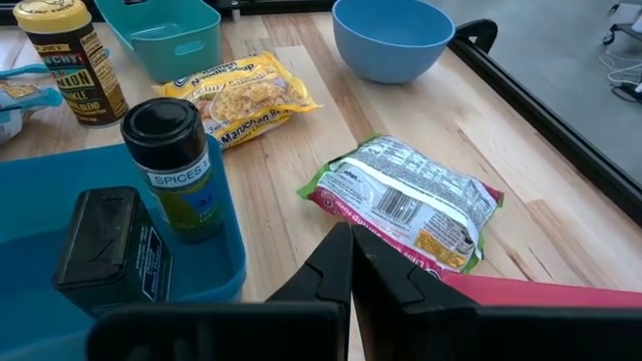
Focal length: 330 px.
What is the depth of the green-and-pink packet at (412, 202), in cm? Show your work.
Actual size ≈ 13.3 cm
Endpoints: (335, 159), (482, 241)
Size in the image = √((482 - 335)² + (241 - 159)²) = 168 px
Depth = focal length × actual size / size in the image = 330 × 13.3 / 168 = 26.1 cm
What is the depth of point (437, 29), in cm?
41.6
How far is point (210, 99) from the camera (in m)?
0.314
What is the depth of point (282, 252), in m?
0.260
